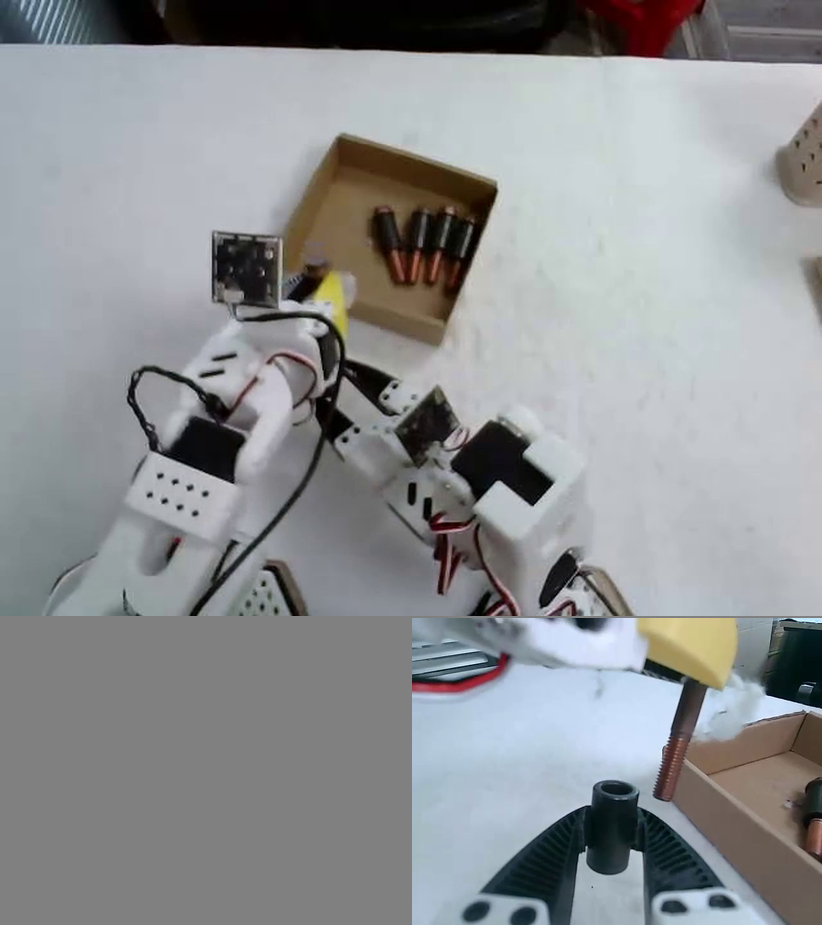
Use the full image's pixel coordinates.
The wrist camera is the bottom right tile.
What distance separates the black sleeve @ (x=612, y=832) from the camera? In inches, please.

4.4 in.

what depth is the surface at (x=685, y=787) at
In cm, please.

19.9 cm.

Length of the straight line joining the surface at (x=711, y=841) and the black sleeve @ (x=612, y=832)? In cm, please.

10.2 cm.

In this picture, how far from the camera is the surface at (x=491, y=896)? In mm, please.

72 mm.

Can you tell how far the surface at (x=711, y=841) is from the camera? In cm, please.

19.0 cm.

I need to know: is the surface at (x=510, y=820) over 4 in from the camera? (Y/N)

Y.

